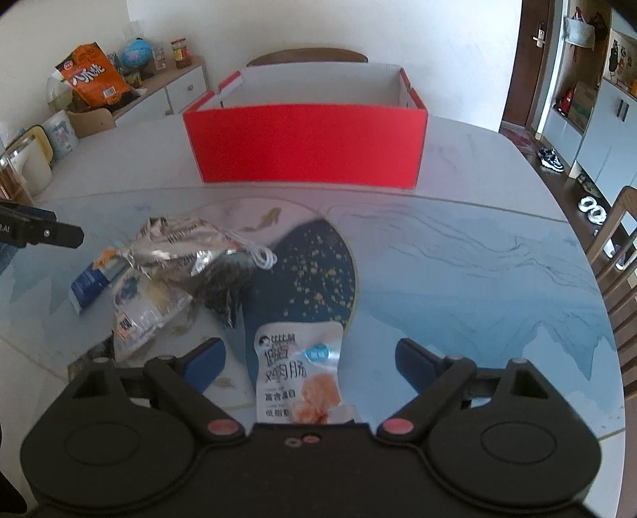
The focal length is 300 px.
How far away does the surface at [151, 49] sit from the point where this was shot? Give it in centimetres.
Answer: Looks like 86.9 cm.
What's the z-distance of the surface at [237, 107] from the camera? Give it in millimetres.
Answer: Looks like 280 mm.
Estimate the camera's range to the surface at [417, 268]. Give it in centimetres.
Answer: 27.0 cm, roughly.
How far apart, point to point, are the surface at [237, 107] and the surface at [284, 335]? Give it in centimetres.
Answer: My estimate is 24.4 cm.
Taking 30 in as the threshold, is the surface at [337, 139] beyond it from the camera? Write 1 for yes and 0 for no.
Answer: 0
